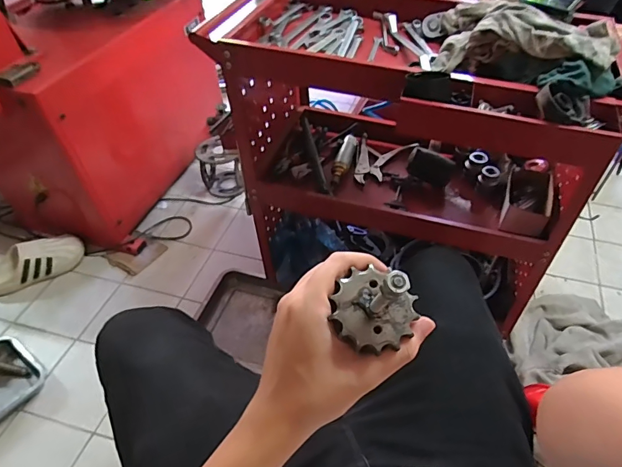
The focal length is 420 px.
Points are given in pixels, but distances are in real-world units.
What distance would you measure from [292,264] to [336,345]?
858 mm

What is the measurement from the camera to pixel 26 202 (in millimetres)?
1255

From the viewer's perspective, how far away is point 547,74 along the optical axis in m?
0.590

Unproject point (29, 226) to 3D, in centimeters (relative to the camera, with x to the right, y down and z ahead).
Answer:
(-80.7, -1.4, 129.6)

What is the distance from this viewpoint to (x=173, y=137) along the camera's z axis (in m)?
1.441

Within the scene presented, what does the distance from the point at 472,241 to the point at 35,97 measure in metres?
0.982

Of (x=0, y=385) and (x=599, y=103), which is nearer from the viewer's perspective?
(x=599, y=103)

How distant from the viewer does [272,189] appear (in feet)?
3.044

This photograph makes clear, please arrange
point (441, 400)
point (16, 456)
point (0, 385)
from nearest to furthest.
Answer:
point (441, 400)
point (16, 456)
point (0, 385)

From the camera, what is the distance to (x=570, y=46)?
565mm

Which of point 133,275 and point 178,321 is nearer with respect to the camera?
point 178,321

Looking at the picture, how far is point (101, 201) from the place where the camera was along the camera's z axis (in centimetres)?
122.7

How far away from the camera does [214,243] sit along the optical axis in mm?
1340

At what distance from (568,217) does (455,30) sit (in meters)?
0.397

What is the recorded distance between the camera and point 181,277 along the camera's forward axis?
1.256 m

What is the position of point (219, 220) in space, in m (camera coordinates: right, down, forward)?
(-0.291, -0.037, 1.403)

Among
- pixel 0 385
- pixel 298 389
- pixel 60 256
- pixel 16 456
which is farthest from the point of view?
pixel 60 256

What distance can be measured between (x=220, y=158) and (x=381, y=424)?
120.6 cm

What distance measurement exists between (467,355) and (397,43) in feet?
2.004

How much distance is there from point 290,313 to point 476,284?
0.441m

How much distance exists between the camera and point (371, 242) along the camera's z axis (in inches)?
45.62

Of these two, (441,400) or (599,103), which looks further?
(599,103)

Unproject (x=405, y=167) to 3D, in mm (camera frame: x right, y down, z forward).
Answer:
(226, -153, 987)
